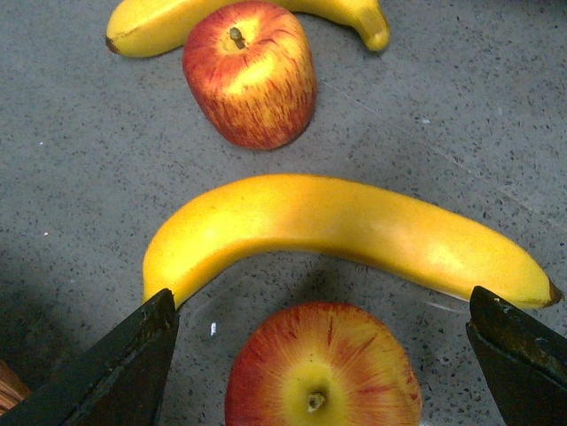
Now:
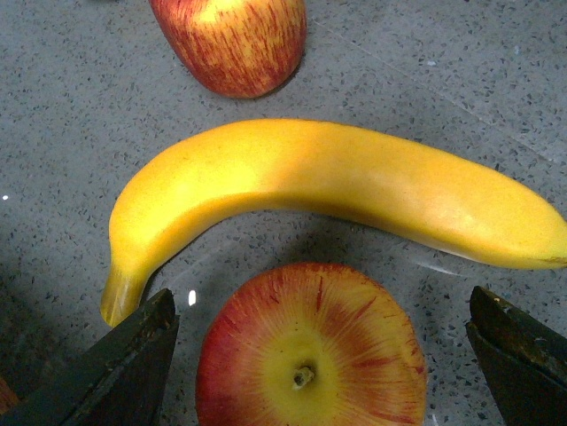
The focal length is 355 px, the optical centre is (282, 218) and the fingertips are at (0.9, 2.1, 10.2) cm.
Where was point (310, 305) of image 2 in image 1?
[322, 340]
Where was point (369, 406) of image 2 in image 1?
out of view
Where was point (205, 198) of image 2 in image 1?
[229, 242]
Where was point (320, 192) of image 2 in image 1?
[329, 238]
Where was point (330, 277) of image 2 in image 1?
[339, 316]
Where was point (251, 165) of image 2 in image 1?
[269, 215]
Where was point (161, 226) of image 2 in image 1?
[190, 266]
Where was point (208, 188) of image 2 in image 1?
[232, 233]
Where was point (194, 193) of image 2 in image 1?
[220, 238]
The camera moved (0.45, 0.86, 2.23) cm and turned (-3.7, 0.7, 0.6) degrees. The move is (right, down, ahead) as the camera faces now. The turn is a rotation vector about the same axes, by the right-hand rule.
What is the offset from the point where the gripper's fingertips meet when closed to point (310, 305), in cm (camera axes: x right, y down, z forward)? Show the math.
Match in image 1: (322, 340)
Lens distortion: small
With the camera's turn undone = (322, 340) rotated by (3.7, -0.7, -0.6) degrees = (318, 314)
Shift in y = 314 − 305 = 9 px, too small to triangulate
Depth by eye ≈ 9.2 cm
Right of the camera = (x − centre x) × depth / focal length = (310 − 282) × 9.2 / 355 = 0.7 cm
Down from the camera = (y − centre y) × depth / focal length = (305 − 218) × 9.2 / 355 = 2.3 cm
From the fingertips = (right, down, depth) − fingertips = (0.7, 2.3, 9.2) − (0.9, 2.1, 10.2) = (-0.2, 0.2, -1.0) cm
Between the fingers? yes
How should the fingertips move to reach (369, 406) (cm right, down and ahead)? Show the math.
Match in image 1: out of view, so can't triangulate
Depth by eye ≈ 8.4 cm
Right of the camera = (x − centre x) × depth / focal length = (369 − 282) × 8.4 / 355 = 2.1 cm
Down from the camera = (y − centre y) × depth / focal length = (406 − 218) × 8.4 / 355 = 4.4 cm
From the fingertips = (right, down, depth) − fingertips = (2.1, 4.4, 8.4) − (0.9, 2.1, 10.2) = (1.2, 2.3, -1.8) cm
Between the fingers? maybe
